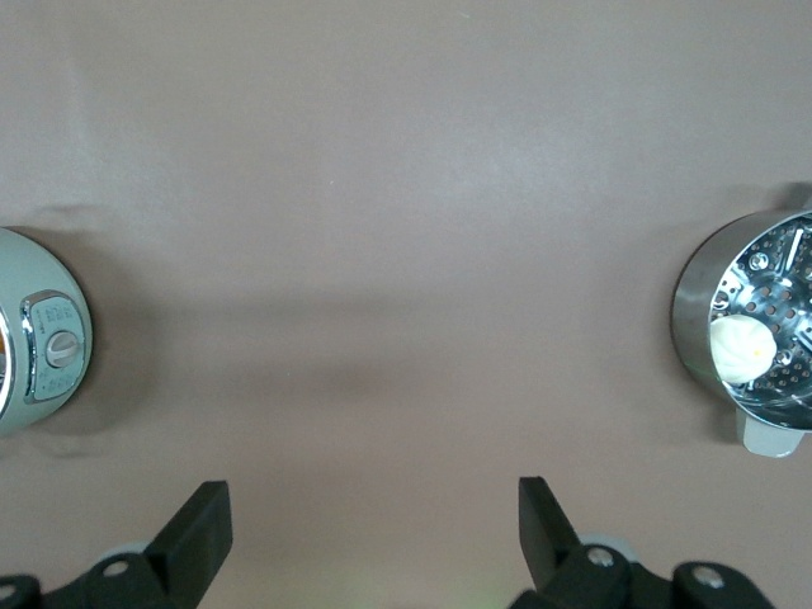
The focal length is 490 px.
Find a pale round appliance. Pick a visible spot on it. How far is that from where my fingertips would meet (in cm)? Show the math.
Where the fingertips would meet: pixel (376, 485), depth ≈ 16.4 cm
Pale round appliance: pixel (46, 333), depth ≈ 51.9 cm
Ahead = object depth − fingertip depth = 51.9 − 16.4 = 35.5 cm
Right of the fingertips ≈ -37.7 cm
Down from the fingertips ≈ -3.1 cm
Total distance = √(ahead² + right² + down²) = √(35.5² + (-37.7)² + (-3.1)²) = 51.9 cm
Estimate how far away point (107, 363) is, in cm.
62.1
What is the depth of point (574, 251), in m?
0.576
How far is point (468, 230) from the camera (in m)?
0.577
